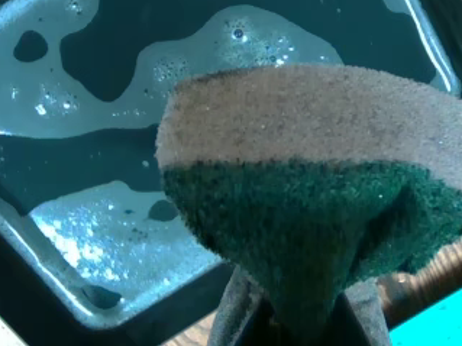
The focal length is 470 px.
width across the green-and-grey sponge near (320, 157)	4.8 cm
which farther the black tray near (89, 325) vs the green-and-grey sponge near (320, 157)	the black tray
